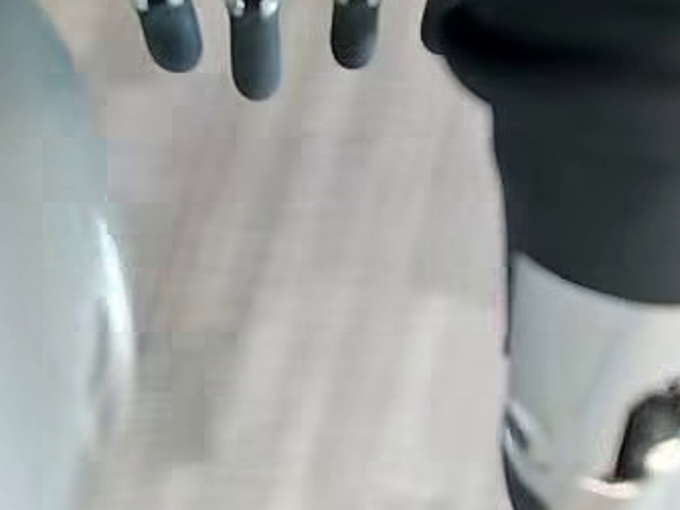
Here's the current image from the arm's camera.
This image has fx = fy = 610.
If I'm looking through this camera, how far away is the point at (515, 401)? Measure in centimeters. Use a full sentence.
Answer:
The depth of the point at (515, 401) is 7.5 centimeters.
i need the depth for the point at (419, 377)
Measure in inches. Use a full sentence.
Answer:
From the lens, the point at (419, 377) is about 26.8 inches away.
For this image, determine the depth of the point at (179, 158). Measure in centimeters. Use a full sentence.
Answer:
The camera sees the point at (179, 158) at a depth of 59.5 centimeters.
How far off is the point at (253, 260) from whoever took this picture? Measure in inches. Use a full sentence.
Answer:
The point at (253, 260) appears at a camera distance of 24.3 inches.
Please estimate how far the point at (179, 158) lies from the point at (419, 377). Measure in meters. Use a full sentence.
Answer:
The estimated distance from the point at (419, 377) to the point at (179, 158) is 0.343 meters.
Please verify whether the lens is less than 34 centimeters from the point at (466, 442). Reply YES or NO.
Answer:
NO.
